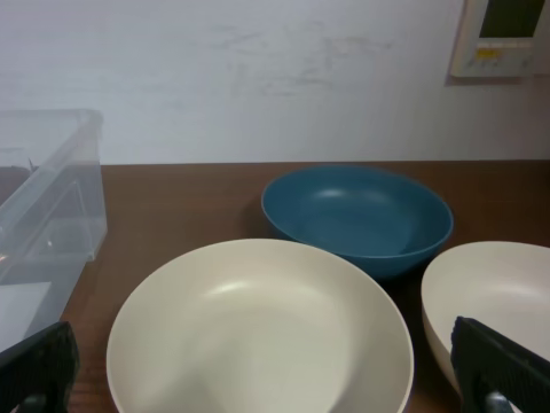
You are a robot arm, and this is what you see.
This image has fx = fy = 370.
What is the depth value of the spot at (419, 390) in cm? The distance between the lens and the spot at (419, 390) is 27.1 centimetres.
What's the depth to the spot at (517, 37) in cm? The camera is separated from the spot at (517, 37) by 55.4 centimetres.
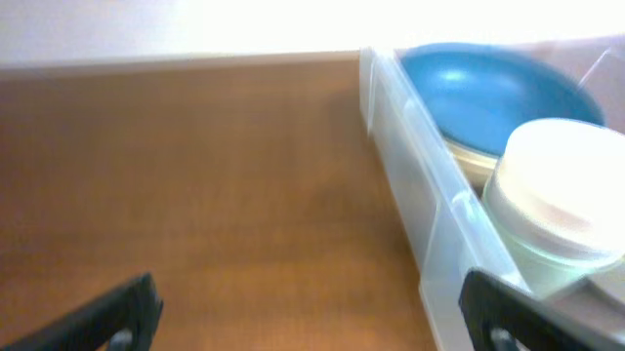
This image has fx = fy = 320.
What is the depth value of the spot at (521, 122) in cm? The distance between the lens and the spot at (521, 122) is 36.7 centimetres.
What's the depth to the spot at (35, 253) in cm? The camera is separated from the spot at (35, 253) by 28.3 centimetres.
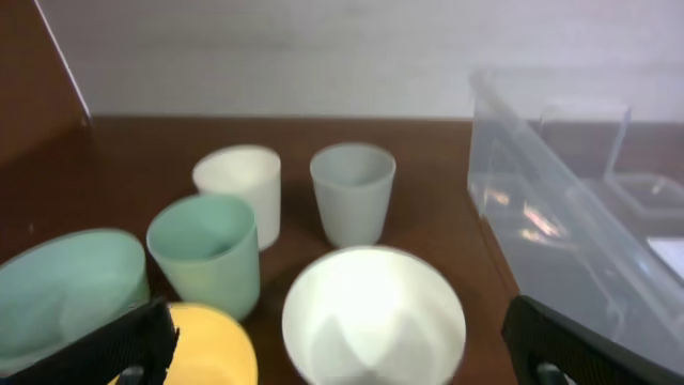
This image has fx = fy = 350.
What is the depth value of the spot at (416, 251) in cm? The distance between the lens and the spot at (416, 251) is 34.0 centimetres.
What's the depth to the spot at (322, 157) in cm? The camera is separated from the spot at (322, 157) by 33.3 centimetres.
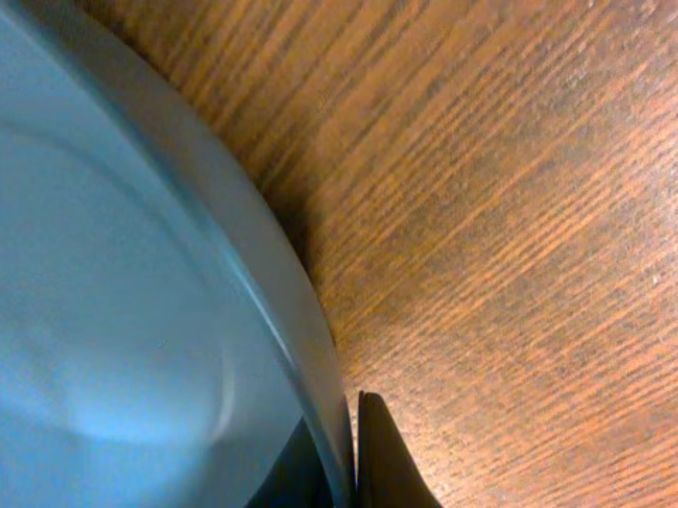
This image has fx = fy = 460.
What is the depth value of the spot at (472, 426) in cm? The distance between the lens and the spot at (472, 426) is 11.0 centimetres.
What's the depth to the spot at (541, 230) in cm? The camera is separated from the spot at (541, 230) by 8.9 centimetres.
